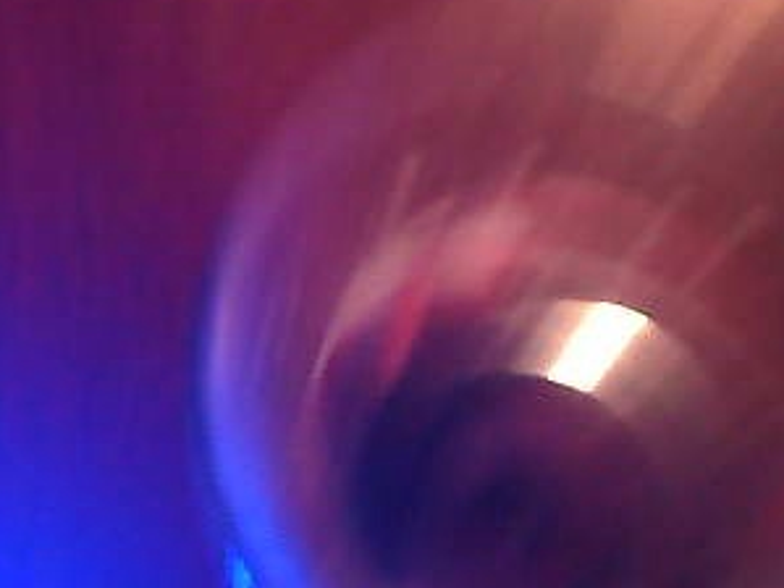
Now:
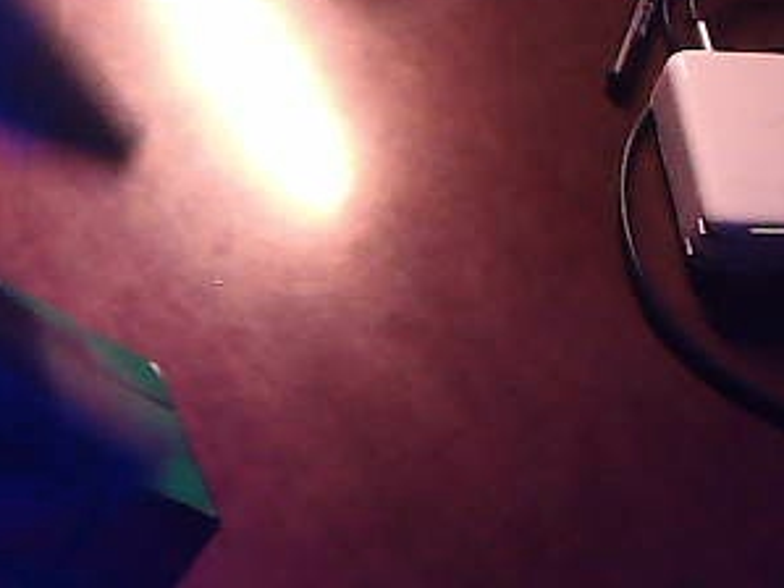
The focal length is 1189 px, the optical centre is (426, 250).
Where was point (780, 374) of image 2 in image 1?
out of view
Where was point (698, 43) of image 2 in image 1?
out of view
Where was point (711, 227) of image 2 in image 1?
out of view
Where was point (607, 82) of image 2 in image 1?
out of view
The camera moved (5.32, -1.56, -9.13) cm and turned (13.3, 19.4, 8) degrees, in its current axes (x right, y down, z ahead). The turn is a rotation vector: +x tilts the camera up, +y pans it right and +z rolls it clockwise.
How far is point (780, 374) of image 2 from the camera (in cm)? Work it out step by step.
Match in image 1: out of view, so can't triangulate
Estimated depth: about 38.3 cm
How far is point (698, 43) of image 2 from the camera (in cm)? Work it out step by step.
Match in image 1: out of view, so can't triangulate
Estimated depth: about 46.3 cm
